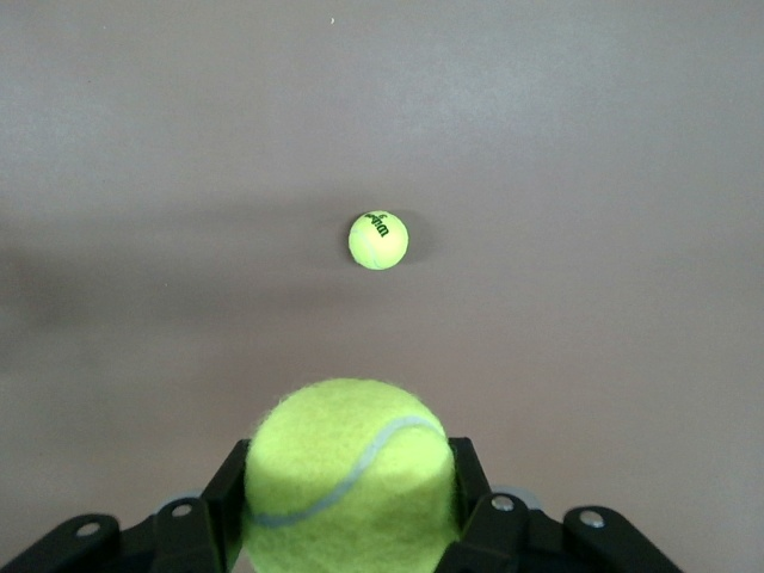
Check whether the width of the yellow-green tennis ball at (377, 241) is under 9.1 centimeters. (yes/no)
yes
